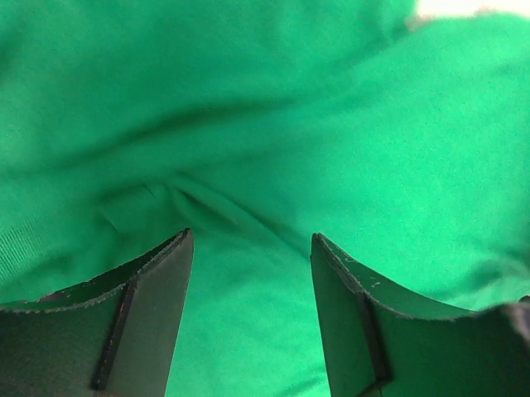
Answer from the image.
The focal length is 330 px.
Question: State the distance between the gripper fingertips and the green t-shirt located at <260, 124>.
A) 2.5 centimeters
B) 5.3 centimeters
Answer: B

